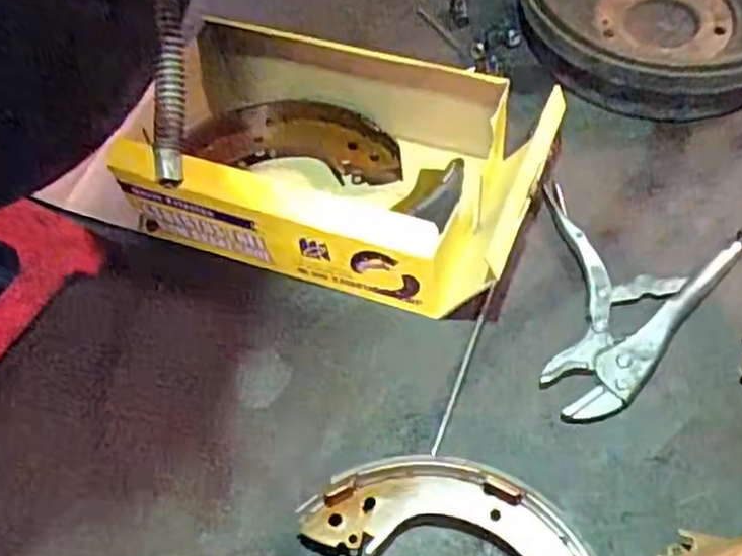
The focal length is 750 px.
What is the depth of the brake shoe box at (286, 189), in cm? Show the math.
Edges: (36, 196), (563, 96)
True size: about 46.0 cm
Apparent size = sqrt((563 - 36)^2 + (196 - 96)^2) = 536 px
Distance = focal length * true size / apparent size = 750 * 46.0 / 536 = 64.4 cm
